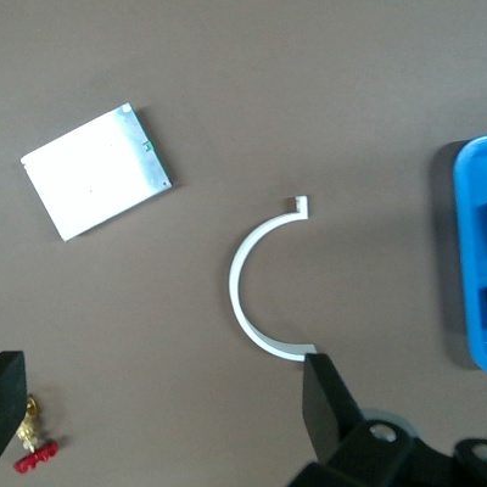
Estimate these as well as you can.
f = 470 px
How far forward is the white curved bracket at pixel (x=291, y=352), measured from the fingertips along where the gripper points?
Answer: 13.8 inches.
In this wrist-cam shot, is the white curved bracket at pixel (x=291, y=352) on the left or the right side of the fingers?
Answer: Right.
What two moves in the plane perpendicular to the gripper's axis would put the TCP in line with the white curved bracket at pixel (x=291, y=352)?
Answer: 4.7 inches to the right; 5.5 inches down.
